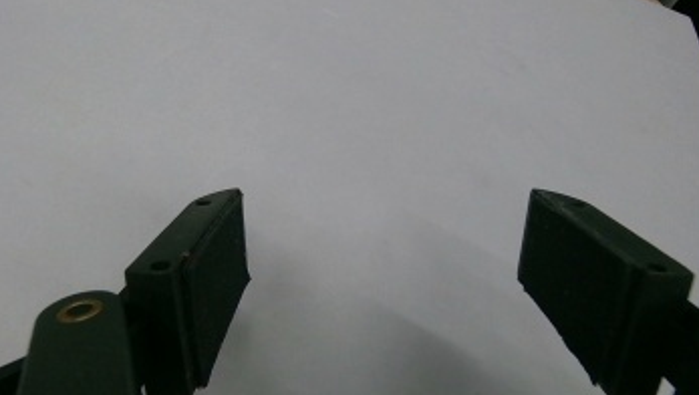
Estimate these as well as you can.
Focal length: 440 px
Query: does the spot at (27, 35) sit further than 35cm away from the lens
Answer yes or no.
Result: no
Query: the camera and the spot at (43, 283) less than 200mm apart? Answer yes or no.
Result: yes
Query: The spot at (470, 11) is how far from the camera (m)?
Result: It's roughly 0.235m from the lens.
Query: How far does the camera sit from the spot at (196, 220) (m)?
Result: That's 0.075m.
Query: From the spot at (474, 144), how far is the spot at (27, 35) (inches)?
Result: Roughly 6.4in.
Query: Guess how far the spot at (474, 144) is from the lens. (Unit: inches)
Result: 6.6in, roughly.
